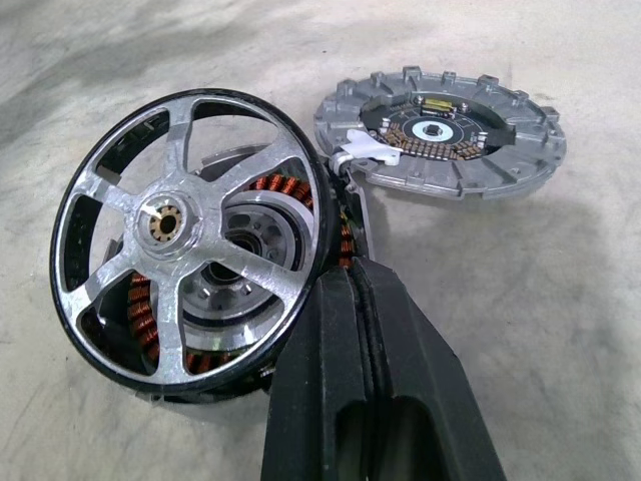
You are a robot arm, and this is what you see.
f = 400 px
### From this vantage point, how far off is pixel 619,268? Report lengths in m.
0.119m

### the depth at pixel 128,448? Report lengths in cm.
12.6cm

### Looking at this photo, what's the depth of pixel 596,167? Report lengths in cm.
14.0cm

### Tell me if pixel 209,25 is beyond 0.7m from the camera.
no

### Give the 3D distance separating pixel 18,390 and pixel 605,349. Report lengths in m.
0.198m

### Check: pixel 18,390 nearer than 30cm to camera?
yes

